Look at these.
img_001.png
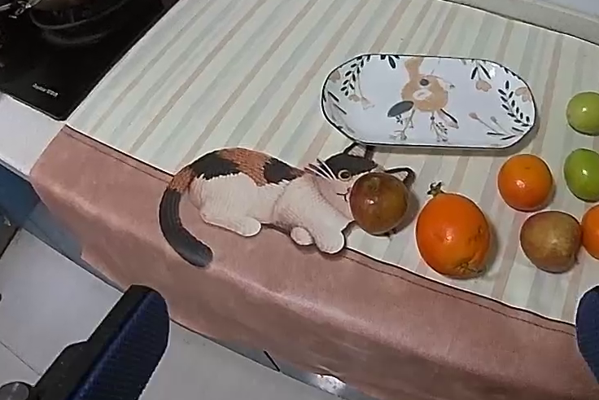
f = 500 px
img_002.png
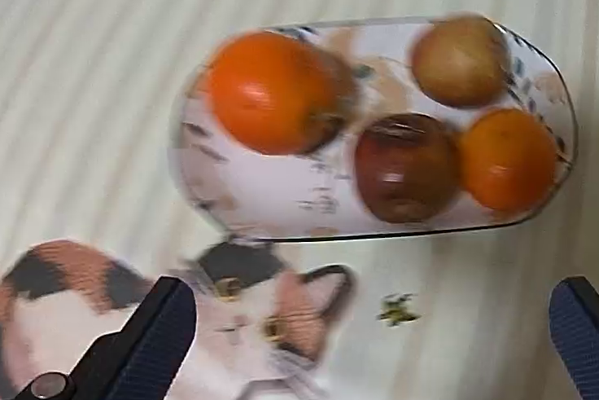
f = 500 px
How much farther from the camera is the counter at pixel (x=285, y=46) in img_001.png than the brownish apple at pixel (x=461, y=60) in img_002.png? 42.9 cm
